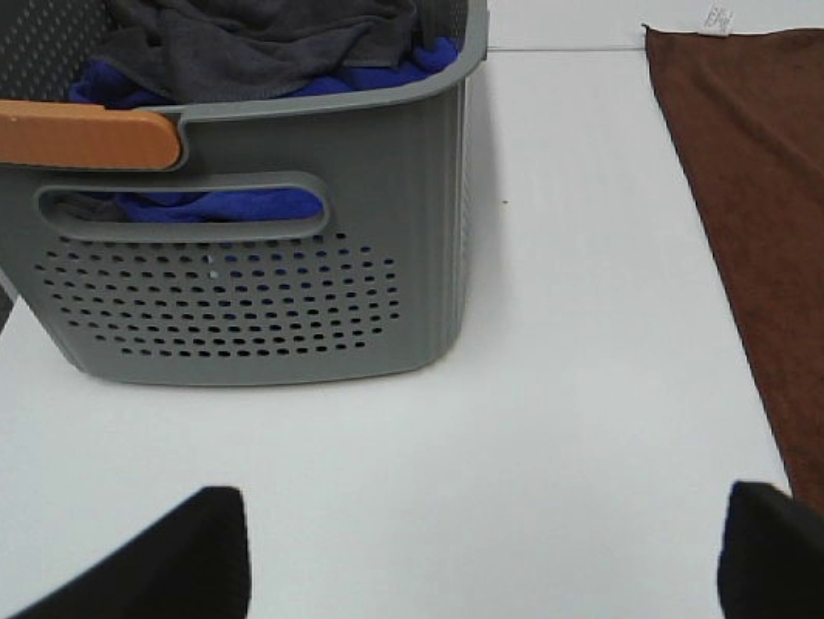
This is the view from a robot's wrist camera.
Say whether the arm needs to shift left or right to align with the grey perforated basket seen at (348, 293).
Left

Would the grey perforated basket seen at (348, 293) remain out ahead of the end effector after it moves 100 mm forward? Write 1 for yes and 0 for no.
1

